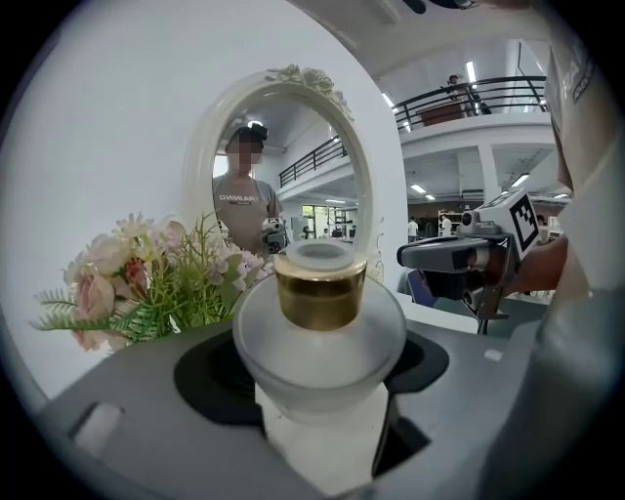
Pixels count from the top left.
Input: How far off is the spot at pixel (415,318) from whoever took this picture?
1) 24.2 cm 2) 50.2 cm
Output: 2
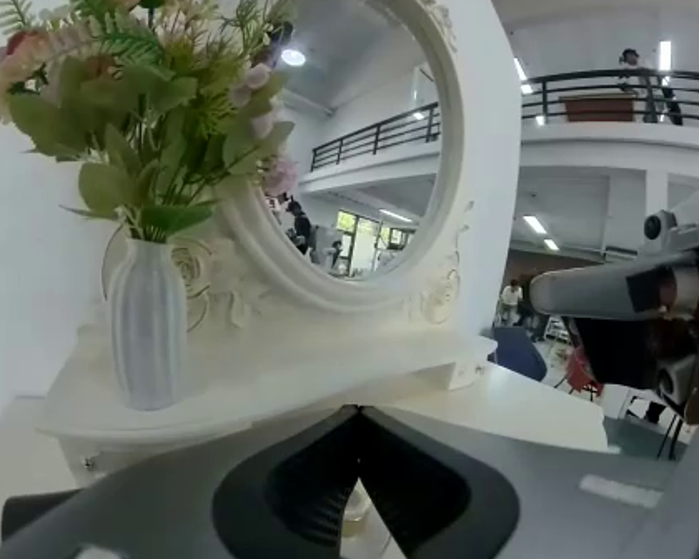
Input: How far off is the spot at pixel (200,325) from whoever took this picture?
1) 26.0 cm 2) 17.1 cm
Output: 1
